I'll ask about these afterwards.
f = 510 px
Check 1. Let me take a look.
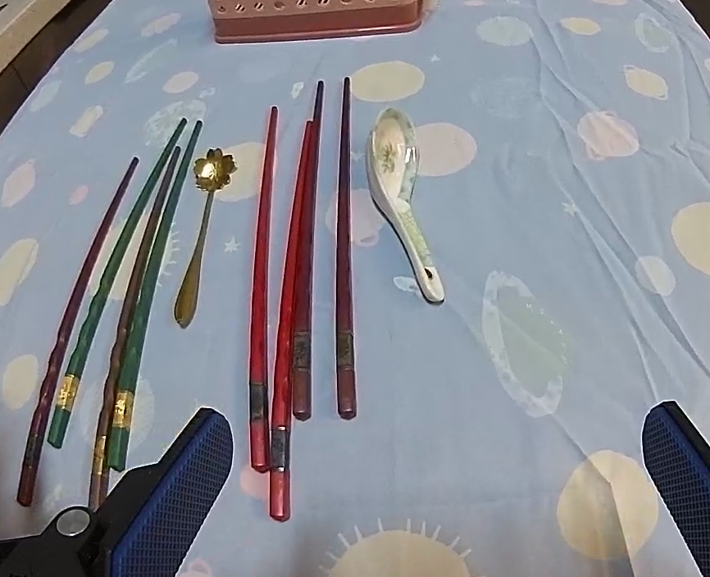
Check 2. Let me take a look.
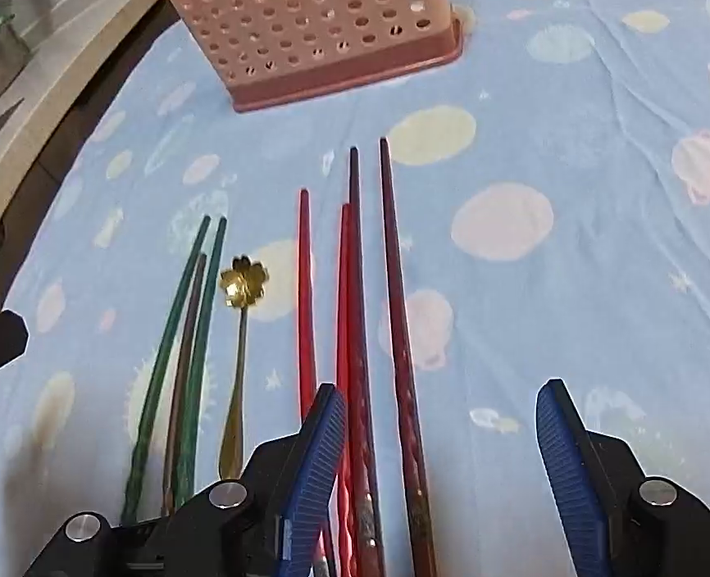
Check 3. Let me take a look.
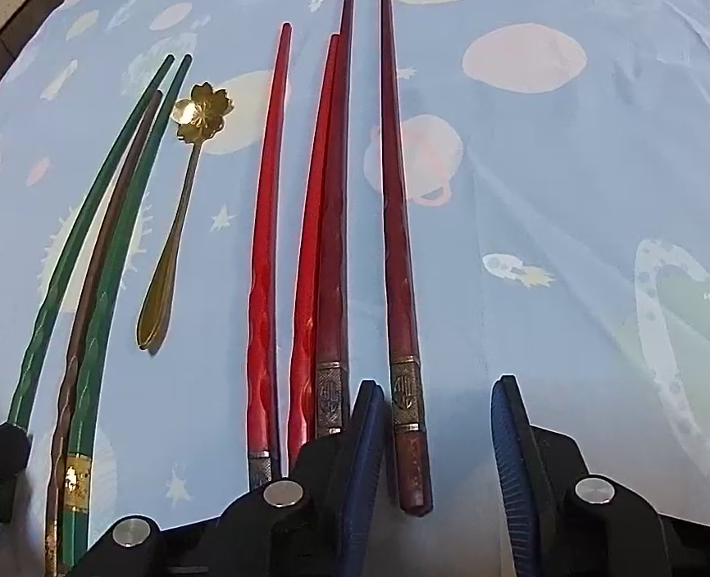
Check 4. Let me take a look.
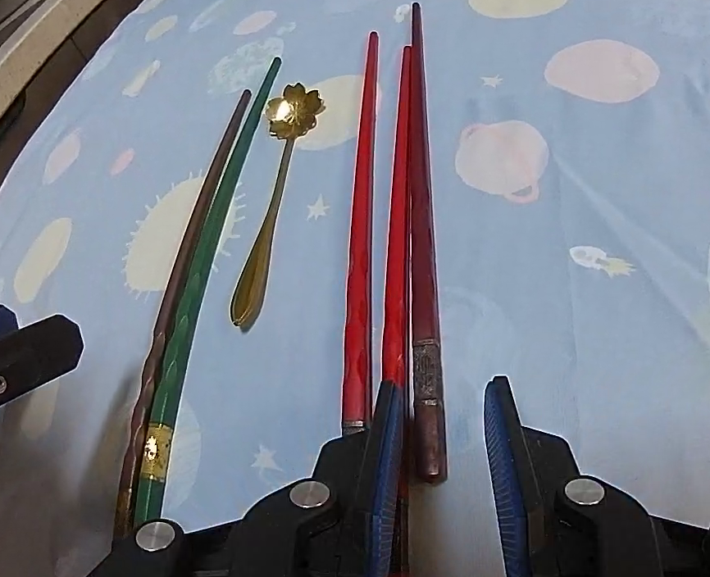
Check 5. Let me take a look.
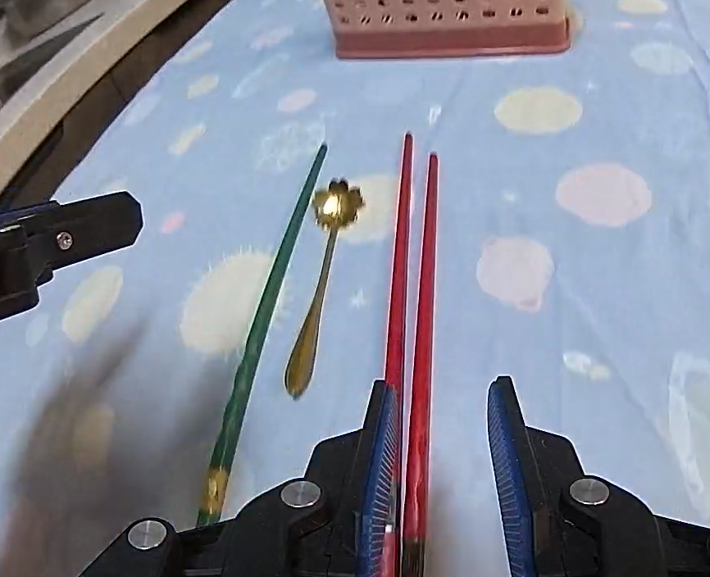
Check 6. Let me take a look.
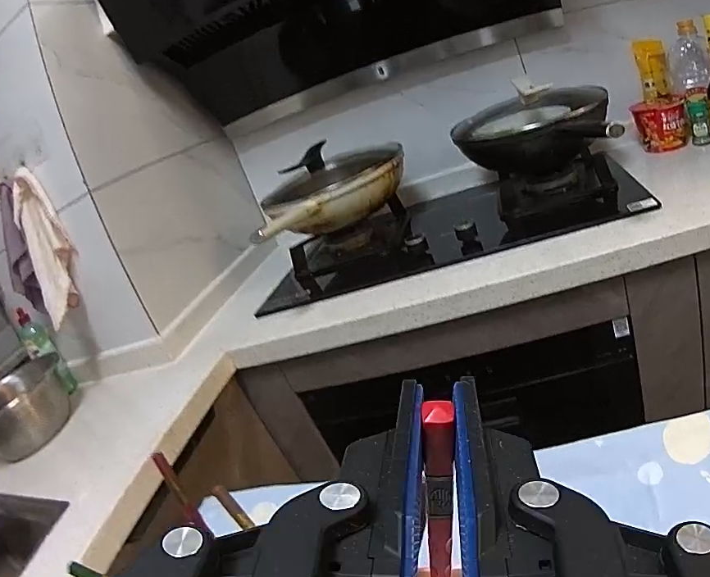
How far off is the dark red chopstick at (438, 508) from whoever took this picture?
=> From the lens, the dark red chopstick at (438, 508) is about 11.1 centimetres away.
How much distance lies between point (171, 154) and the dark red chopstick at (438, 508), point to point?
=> The dark red chopstick at (438, 508) lies at a distance from point (171, 154) of about 113.6 centimetres.
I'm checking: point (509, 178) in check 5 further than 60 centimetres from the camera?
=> no
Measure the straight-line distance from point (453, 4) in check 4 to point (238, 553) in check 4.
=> The estimated distance from point (238, 553) in check 4 to point (453, 4) in check 4 is 26.9 centimetres.
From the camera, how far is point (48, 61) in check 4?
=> The scene depth at point (48, 61) in check 4 is 45.7 centimetres.
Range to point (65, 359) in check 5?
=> In camera coordinates, point (65, 359) in check 5 has a depth of 27.1 centimetres.
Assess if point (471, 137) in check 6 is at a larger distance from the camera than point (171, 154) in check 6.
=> no
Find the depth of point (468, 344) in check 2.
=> Looking through the camera, point (468, 344) in check 2 is about 20.7 centimetres away.
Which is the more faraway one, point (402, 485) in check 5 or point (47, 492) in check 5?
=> Comparing how far point (402, 485) in check 5 and point (47, 492) in check 5 are from the camera, the farther is point (47, 492) in check 5.
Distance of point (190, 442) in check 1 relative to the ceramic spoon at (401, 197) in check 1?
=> Between the ceramic spoon at (401, 197) in check 1 and point (190, 442) in check 1, the distance is 20.1 centimetres.
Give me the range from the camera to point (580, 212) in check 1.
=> The camera is separated from point (580, 212) in check 1 by 25.3 centimetres.
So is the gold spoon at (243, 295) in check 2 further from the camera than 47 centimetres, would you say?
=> no
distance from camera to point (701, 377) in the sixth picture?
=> In camera coordinates, point (701, 377) in the sixth picture has a depth of 72.1 centimetres.
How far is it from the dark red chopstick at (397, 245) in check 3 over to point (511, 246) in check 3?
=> The 3D distance between the dark red chopstick at (397, 245) in check 3 and point (511, 246) in check 3 comes to 3.4 centimetres.
